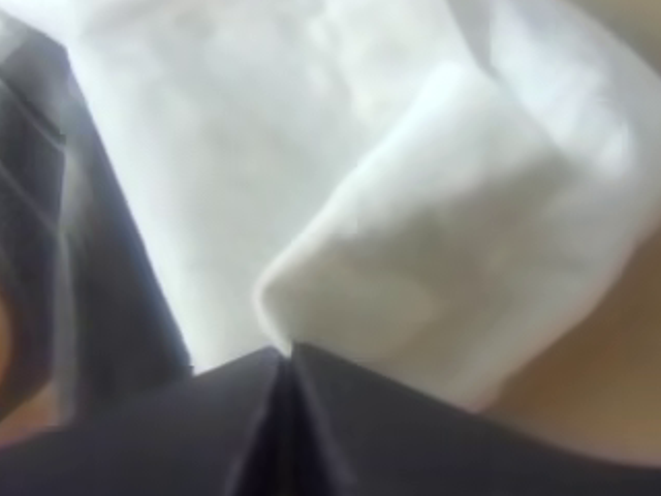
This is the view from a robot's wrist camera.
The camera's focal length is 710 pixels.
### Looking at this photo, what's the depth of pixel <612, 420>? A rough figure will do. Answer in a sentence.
Pixel <612, 420> lies at roughly 210 mm from the camera.

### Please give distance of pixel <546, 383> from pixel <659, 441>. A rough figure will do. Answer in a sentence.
Taking depth into account, pixel <546, 383> and pixel <659, 441> are 44 mm apart.

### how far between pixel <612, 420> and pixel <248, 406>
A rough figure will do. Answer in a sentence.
Going straight from pixel <612, 420> to pixel <248, 406> covers 171 mm.

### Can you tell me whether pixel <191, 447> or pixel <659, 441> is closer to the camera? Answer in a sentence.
Looking at pixel <191, 447> and pixel <659, 441>, what sits nearer the lens is pixel <191, 447>.

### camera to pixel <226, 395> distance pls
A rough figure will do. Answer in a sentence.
From the lens, pixel <226, 395> is about 79 mm away.

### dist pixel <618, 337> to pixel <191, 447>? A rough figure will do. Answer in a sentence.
The direct distance between pixel <618, 337> and pixel <191, 447> works out to 188 mm.

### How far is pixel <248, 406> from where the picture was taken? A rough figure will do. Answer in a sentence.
The photo places pixel <248, 406> at a depth of 75 mm.

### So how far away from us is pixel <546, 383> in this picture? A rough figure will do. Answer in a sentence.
From the viewpoint of this photo, pixel <546, 383> is 215 mm away.

